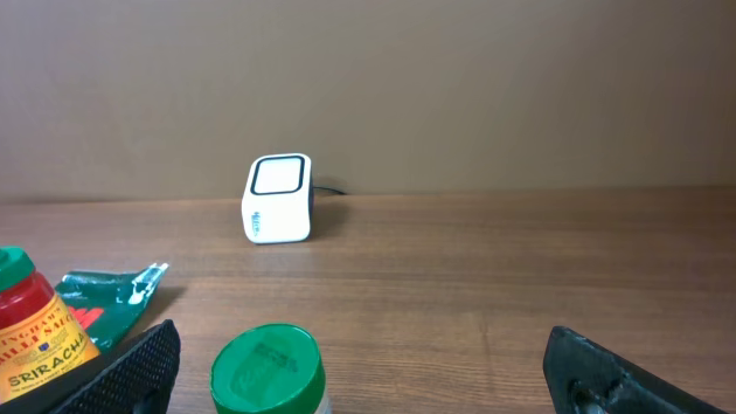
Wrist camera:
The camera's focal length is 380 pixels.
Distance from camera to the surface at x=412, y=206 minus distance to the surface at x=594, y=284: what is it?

Roughly 19 centimeters.

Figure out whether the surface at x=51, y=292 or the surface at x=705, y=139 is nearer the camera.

The surface at x=51, y=292.

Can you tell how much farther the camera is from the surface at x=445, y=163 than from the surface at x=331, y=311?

Roughly 23 centimeters.

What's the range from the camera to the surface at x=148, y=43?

Roughly 56 centimeters.

